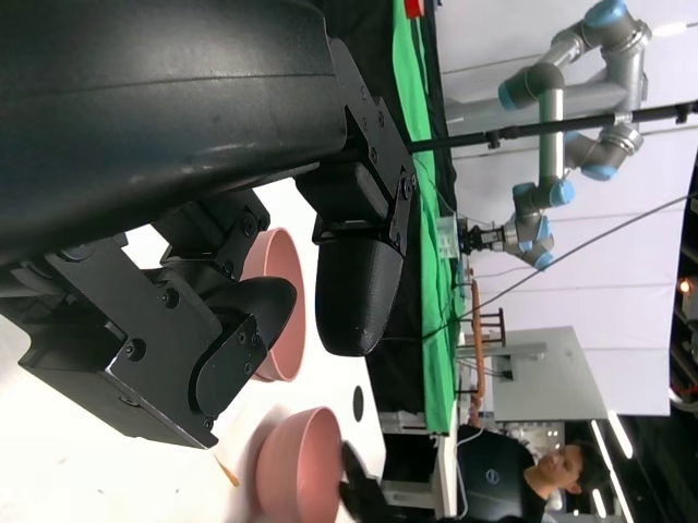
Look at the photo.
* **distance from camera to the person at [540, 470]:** 176 centimetres
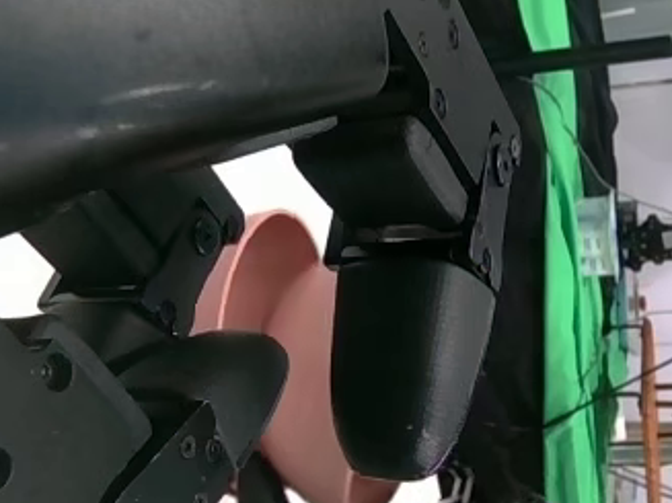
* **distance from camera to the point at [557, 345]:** 108 centimetres
